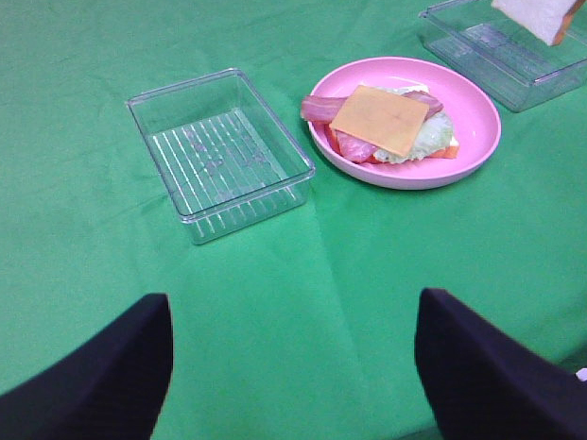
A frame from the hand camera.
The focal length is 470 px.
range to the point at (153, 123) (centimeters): 52.6
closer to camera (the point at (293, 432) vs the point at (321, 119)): point at (293, 432)
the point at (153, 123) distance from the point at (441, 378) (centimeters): 48.4
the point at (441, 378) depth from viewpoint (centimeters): 10.6
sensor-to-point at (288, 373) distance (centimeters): 36.3
